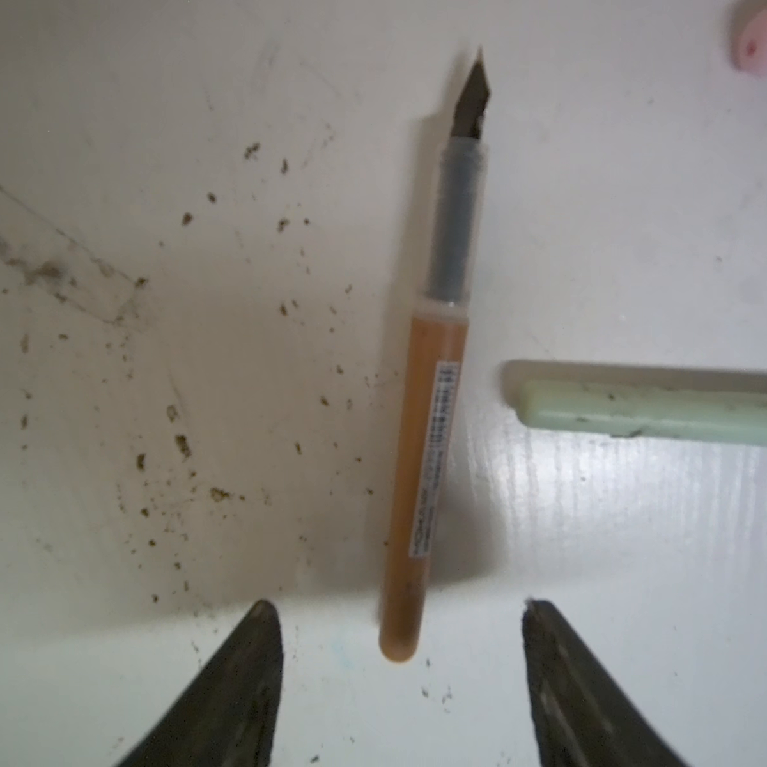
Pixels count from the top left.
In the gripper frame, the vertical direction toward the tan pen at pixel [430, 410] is up.
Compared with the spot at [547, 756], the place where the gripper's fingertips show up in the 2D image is higher.
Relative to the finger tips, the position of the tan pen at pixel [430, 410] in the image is higher.
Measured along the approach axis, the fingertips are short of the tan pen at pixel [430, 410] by 0.016 metres.
